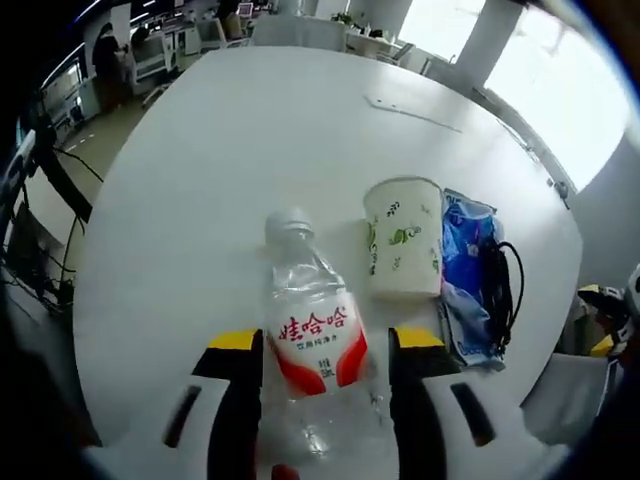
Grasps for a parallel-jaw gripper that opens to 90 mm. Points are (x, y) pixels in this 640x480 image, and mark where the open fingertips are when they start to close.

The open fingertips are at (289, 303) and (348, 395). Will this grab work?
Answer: No

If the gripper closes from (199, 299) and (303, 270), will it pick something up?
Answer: No

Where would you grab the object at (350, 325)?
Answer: [[248, 310], [349, 283]]

